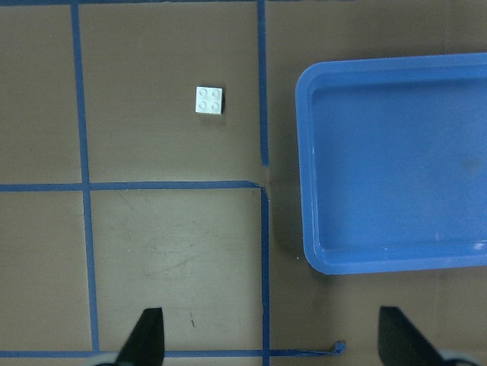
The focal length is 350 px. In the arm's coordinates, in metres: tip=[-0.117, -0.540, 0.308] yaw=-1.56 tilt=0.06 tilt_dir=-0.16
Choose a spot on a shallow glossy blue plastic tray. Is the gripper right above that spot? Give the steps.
Shallow glossy blue plastic tray: pixel (393, 129)
Going straight down, the gripper lands at: (254, 213)
Error right in the picture ≈ 0.186 m
Error up in the picture ≈ 0.109 m
Picture right, in the arm's axes = (cos(yaw), sin(yaw)) = (cos(-1.56), sin(-1.56)) = (0.011, -1.000)
Picture up, in the arm's axes = (-sin(yaw), cos(yaw)) = (1.000, 0.011)
Move = error right × picture right + error up × picture up = 0.186 × (0.011, -1.000) + 0.109 × (1.000, 0.011) = (0.111, -0.185) m
Target = tip + move = (-0.117, -0.540) + (0.111, -0.185) = (-0.006, -0.725) m
Distance to move = √(0.111² + (-0.185)²) = 0.216 m
Lined up (within 0.02 m)? 0.216 ≥ 0.02, so no
